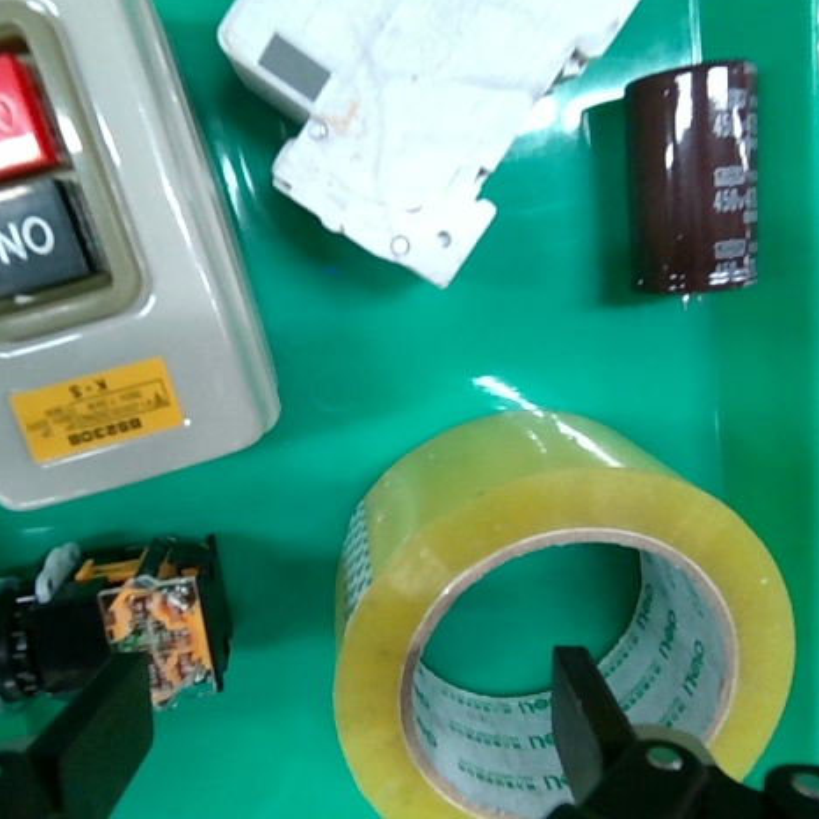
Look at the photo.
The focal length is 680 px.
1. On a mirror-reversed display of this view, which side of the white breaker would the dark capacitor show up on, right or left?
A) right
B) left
B
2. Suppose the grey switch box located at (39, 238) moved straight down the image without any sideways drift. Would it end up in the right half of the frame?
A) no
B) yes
A
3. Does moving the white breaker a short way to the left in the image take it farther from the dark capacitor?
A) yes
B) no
A
